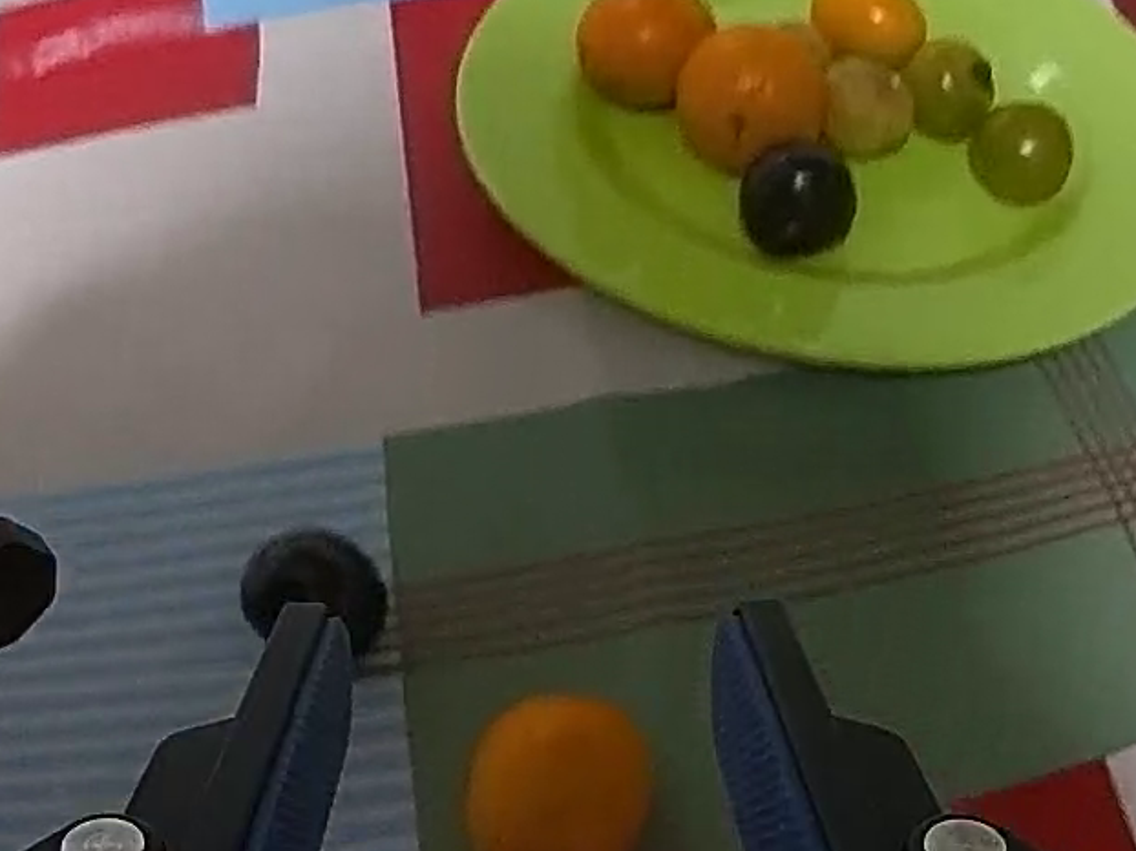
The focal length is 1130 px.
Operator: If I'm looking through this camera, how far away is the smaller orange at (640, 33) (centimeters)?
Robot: 30.6 cm
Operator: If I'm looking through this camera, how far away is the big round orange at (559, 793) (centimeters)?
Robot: 17.2 cm
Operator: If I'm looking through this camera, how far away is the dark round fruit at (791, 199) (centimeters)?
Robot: 26.7 cm
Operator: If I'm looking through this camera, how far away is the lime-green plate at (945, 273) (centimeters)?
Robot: 27.2 cm
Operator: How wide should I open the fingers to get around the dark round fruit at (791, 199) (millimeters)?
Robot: 29 mm
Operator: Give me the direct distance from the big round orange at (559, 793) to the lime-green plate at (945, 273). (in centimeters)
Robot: 16.7 cm
